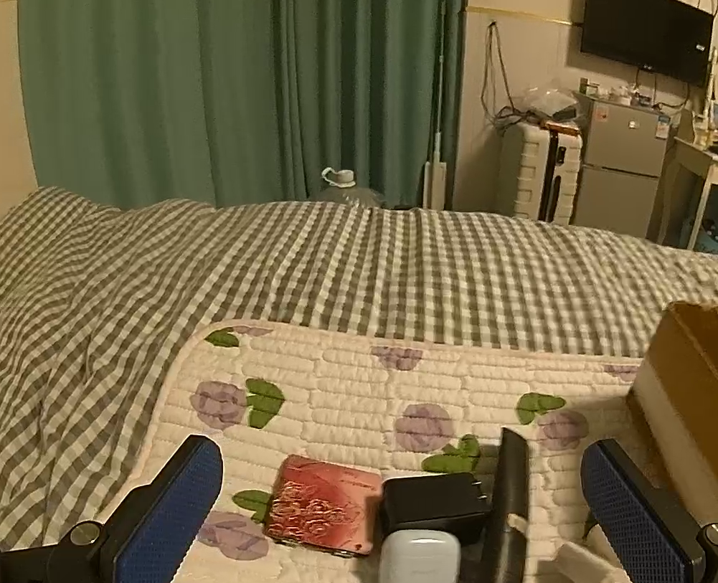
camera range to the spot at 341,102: 2.157 m
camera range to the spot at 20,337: 0.378 m
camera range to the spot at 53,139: 0.799 m
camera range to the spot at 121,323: 0.398 m
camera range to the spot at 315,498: 0.278 m
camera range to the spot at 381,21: 1.895 m
